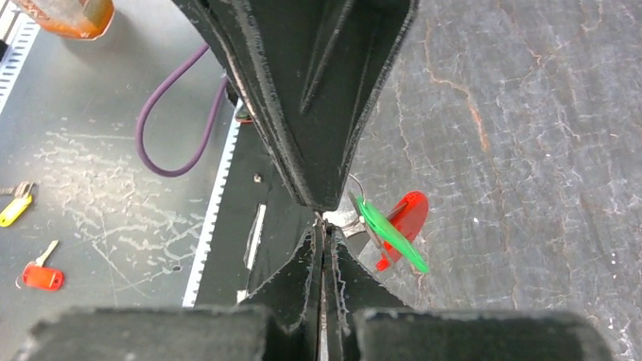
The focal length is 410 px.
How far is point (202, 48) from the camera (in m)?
0.527
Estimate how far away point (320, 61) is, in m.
0.135
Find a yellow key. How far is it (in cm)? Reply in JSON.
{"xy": [14, 208], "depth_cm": 49.4}
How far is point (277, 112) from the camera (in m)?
0.130
